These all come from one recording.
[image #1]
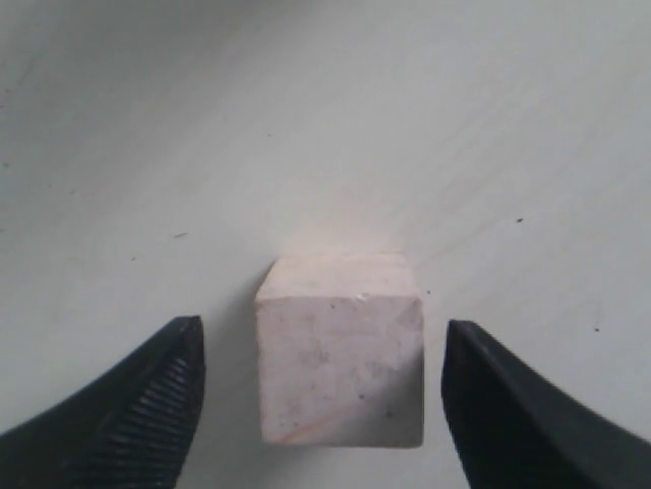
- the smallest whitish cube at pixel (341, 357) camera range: 12 centimetres
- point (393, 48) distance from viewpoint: 14 centimetres
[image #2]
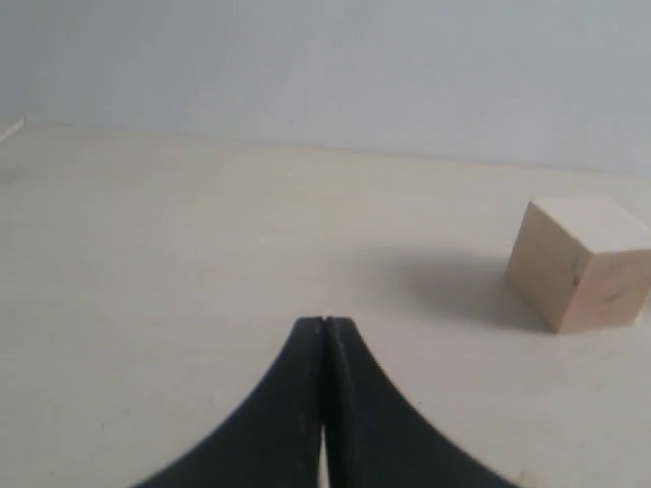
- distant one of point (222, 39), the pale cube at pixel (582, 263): point (222, 39)
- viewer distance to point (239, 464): 6 centimetres
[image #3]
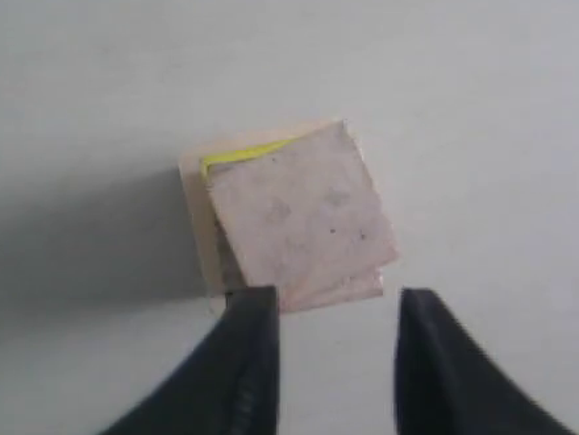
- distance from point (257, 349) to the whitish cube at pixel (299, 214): 7 centimetres
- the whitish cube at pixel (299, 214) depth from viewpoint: 16 centimetres
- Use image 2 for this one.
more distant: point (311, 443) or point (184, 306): point (184, 306)
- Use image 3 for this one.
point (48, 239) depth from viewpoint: 38 centimetres
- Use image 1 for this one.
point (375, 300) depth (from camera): 12 centimetres
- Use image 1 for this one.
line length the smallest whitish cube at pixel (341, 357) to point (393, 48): 9 centimetres
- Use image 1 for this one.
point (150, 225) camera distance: 16 centimetres
